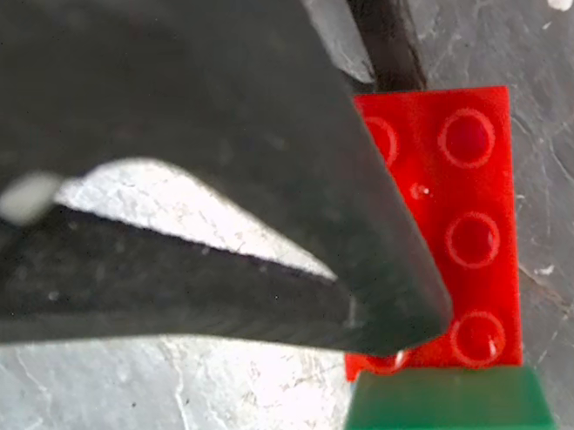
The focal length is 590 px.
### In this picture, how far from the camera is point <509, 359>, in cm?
9.8

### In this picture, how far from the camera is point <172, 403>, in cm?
18.3

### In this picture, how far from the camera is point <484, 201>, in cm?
9.4

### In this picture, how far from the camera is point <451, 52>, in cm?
14.7

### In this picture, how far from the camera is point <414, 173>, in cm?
9.8

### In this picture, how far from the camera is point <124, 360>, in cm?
18.3

